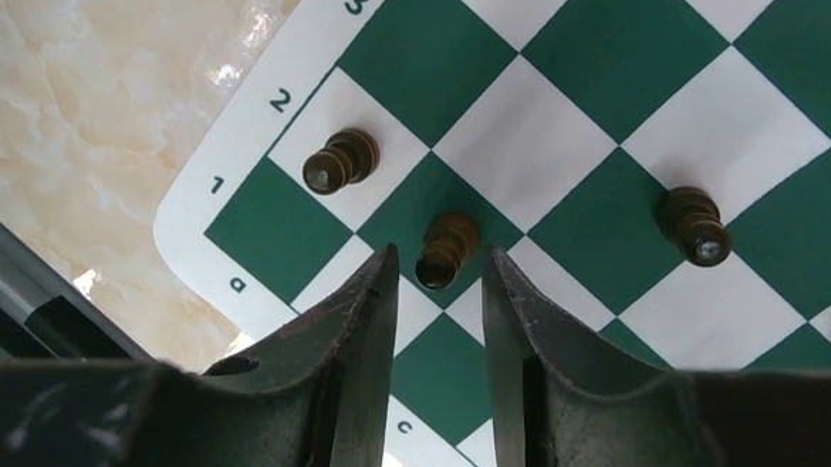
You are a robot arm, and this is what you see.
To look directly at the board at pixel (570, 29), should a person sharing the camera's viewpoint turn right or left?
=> Right.
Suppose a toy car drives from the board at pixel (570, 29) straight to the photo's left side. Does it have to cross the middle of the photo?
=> Yes.
